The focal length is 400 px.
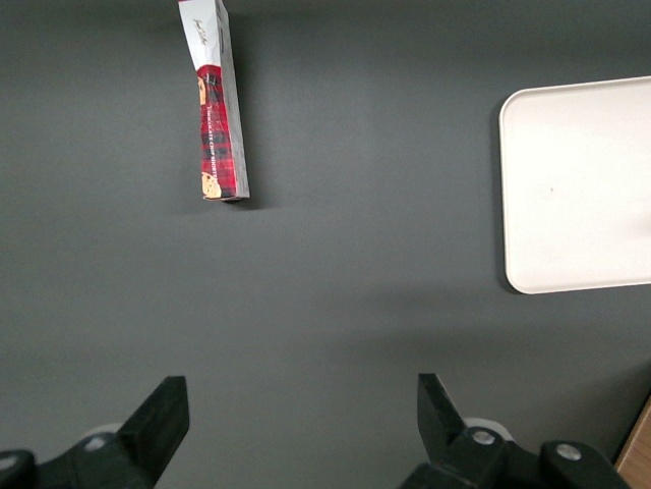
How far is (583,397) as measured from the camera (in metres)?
0.549

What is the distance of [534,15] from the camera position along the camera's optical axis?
491 millimetres

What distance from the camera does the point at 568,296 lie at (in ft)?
1.745

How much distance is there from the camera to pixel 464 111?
1.663 feet

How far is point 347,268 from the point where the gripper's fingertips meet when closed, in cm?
37.2

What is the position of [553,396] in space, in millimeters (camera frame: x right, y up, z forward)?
(316, -206, 549)

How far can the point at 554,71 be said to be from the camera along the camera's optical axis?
1.635 ft

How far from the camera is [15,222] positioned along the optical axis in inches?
21.00

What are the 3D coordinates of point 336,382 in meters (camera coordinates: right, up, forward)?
(0.011, -0.186, 0.552)

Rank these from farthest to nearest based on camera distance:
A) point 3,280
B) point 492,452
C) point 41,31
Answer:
point 3,280 → point 41,31 → point 492,452

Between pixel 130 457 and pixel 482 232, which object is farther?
pixel 482 232

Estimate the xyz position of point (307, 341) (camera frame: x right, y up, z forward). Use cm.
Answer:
(-2.9, -12.7, 54.6)

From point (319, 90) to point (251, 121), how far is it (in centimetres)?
9.7

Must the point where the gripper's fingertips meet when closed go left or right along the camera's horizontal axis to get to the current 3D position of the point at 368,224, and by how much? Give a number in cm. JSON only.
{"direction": "right", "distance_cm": 6.6}

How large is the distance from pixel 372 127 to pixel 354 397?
369mm

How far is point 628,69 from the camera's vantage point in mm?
496

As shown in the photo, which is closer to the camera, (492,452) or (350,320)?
(492,452)

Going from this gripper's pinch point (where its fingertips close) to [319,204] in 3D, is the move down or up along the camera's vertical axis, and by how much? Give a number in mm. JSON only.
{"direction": "up", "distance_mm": 113}

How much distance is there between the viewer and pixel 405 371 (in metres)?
0.548

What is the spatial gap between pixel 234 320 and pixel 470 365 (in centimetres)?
33.3

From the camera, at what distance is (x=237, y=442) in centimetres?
56.6

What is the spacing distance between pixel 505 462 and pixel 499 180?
0.479 metres

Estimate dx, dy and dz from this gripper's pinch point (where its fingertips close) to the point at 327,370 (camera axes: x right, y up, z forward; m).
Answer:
(0.010, -0.115, 0.387)

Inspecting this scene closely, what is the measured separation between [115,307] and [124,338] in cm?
4.6

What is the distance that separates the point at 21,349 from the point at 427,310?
572 mm

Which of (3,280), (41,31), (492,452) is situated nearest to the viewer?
(492,452)

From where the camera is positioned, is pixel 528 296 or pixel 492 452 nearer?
pixel 492 452
